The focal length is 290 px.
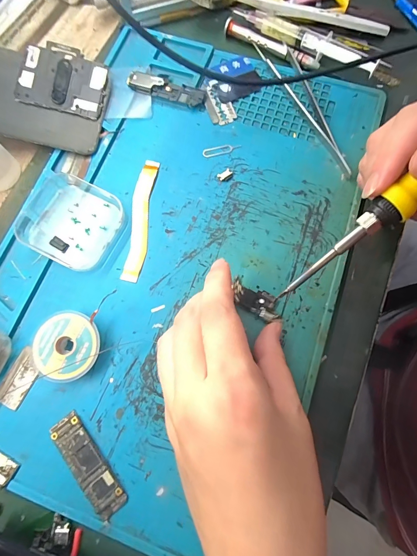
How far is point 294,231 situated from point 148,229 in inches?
4.43

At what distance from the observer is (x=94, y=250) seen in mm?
222

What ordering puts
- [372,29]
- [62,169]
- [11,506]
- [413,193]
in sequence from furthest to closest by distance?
[372,29]
[62,169]
[11,506]
[413,193]

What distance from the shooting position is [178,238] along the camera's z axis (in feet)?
0.74

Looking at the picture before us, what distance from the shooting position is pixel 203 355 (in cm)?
14.6

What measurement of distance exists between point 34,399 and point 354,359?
0.724 feet

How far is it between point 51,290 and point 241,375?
0.526 feet

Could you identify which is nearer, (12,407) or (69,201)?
(12,407)

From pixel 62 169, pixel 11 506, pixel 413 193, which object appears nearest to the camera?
pixel 413 193

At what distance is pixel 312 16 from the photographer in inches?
10.31

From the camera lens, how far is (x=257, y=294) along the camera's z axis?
0.695 ft

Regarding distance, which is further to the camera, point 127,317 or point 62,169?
point 62,169

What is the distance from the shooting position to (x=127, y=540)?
0.575ft

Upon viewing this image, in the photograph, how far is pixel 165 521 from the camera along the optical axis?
179 millimetres

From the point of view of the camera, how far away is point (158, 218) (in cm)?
23.1

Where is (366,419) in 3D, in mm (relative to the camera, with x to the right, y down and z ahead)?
(206, 185, 383)

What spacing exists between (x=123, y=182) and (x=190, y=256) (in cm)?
8.4

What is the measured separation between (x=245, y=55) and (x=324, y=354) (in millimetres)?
269

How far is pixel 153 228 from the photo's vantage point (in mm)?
229

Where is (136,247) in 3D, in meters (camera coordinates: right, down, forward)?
(-0.055, -0.023, 0.222)

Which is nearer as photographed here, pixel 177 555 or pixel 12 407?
pixel 177 555

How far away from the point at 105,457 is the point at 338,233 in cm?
22.4

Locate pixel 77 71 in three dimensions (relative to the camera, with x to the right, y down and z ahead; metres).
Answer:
(-0.110, -0.173, 0.246)
